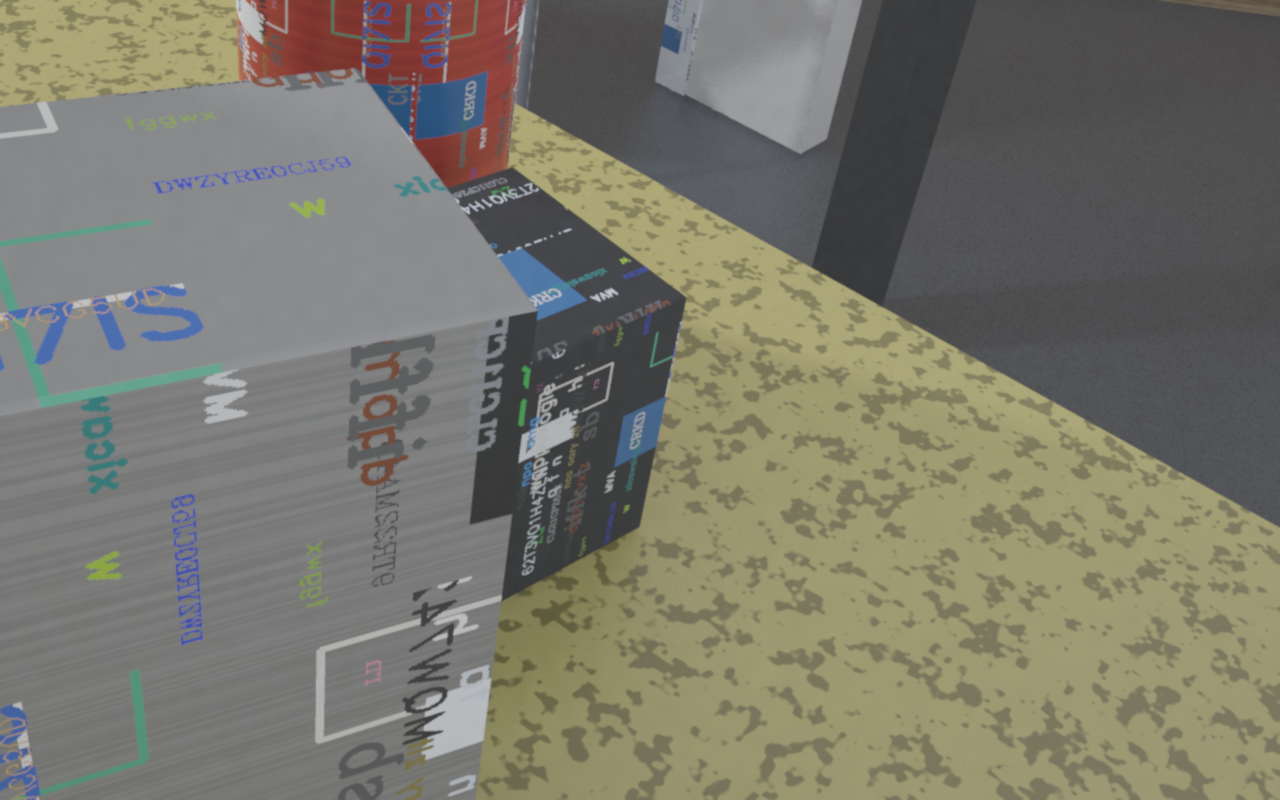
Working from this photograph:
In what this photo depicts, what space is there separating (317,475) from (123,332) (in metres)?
0.028

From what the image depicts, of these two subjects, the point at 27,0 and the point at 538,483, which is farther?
the point at 27,0

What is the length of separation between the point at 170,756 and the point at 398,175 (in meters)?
0.082

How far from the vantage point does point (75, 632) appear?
0.567 ft

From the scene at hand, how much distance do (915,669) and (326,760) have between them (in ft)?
0.667

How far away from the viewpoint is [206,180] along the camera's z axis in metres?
0.186

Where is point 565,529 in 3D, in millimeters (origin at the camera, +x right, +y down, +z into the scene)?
(-19, 33, 376)

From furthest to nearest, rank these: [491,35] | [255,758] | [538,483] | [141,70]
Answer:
[141,70] → [491,35] → [538,483] → [255,758]

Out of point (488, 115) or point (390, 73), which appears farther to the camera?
point (488, 115)

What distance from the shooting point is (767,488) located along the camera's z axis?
0.424 m

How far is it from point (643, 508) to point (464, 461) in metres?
0.214

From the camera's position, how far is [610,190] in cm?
53.5

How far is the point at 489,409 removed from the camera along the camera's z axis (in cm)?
18.3

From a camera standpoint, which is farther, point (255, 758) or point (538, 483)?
point (538, 483)

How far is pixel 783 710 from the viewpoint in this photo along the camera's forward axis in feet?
1.188

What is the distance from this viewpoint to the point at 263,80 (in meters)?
0.207

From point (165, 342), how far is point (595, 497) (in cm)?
22.3

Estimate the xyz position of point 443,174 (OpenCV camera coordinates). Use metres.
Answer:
(-0.053, -0.060, 0.398)

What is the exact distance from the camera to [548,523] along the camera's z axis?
0.369m

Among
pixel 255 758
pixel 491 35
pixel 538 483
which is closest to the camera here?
pixel 255 758

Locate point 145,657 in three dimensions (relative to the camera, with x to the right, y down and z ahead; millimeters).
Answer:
(-60, 31, 181)

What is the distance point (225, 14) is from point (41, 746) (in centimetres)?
46.8

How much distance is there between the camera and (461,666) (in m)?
0.213
